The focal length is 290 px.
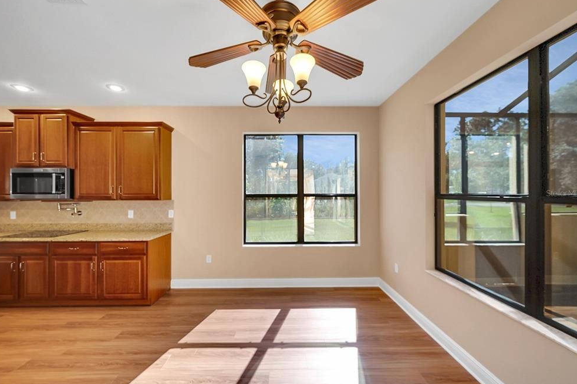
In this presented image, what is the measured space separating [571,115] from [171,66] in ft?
10.5

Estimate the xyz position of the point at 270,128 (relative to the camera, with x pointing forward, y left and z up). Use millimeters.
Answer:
(4370, 276, 950)

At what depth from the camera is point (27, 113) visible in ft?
12.2

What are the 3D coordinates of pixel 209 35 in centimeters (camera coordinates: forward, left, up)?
(241, 66, 130)

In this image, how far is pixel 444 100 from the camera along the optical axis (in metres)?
2.86

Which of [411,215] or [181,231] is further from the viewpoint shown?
[181,231]

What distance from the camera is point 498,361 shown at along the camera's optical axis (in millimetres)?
2040

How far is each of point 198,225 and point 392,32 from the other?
3413 millimetres

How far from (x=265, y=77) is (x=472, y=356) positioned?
3.25 metres

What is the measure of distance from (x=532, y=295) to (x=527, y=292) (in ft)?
0.12

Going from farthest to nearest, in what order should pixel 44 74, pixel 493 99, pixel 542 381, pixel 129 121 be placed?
pixel 129 121 → pixel 44 74 → pixel 493 99 → pixel 542 381

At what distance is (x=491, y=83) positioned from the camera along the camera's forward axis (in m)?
2.28

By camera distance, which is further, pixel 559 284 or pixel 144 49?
pixel 144 49

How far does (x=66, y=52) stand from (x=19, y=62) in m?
0.64

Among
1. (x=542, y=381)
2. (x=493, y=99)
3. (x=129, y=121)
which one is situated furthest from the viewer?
(x=129, y=121)

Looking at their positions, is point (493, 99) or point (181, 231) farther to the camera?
point (181, 231)

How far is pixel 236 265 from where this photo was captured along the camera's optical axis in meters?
4.32

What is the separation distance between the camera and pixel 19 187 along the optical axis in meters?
3.68

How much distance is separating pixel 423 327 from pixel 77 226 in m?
4.71

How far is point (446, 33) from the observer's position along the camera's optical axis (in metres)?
2.38

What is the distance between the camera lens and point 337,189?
4522 mm

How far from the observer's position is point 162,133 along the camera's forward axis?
3.96 m

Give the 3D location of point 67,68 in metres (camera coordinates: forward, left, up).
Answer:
(2.98, 2.30, 1.28)
